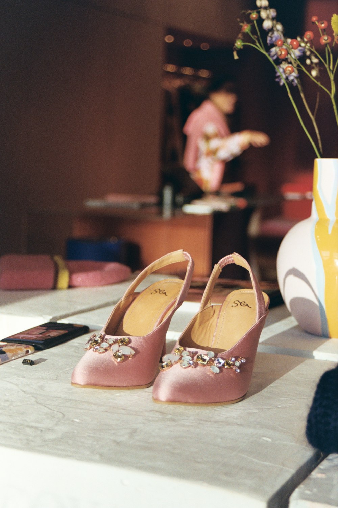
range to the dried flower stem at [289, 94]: 105 centimeters.
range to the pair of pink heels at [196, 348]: 94 centimeters.
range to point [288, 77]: 111 centimeters.
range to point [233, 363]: 86 centimeters.
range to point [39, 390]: 90 centimeters.
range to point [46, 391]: 89 centimeters.
